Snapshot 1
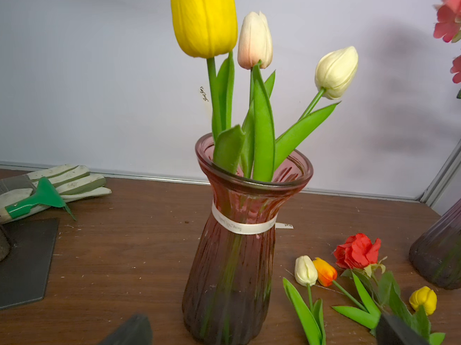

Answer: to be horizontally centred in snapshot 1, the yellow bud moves left.
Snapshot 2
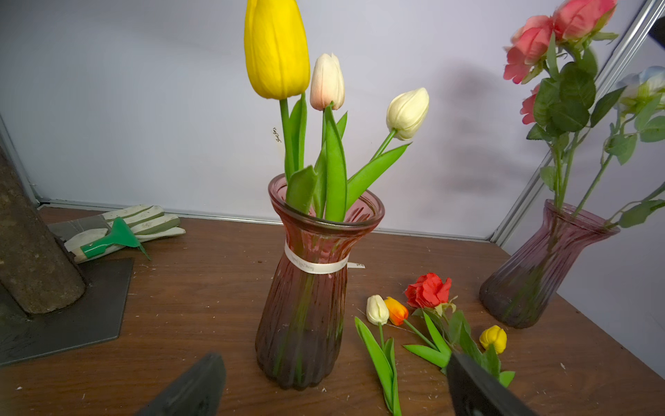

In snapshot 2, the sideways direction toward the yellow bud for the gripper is right.
